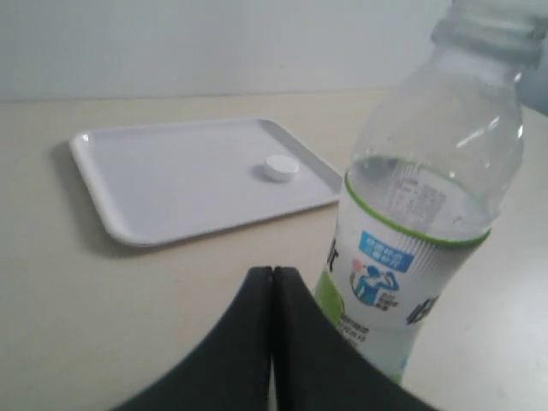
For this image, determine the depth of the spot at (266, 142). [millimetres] Seen from the camera, the spot at (266, 142) lies at a depth of 562 mm.
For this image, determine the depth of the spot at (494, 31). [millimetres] Seen from the camera, the spot at (494, 31) lies at a depth of 153 mm.
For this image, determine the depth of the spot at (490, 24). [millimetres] Seen from the camera, the spot at (490, 24) lies at a depth of 153 mm.
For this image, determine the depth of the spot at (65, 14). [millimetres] Seen from the camera, the spot at (65, 14) lies at a depth of 501 mm.
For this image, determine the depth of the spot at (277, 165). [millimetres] Seen from the camera, the spot at (277, 165) lies at a depth of 490 mm.
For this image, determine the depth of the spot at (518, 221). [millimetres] Seen from the camera, the spot at (518, 221) lies at a depth of 496 mm.
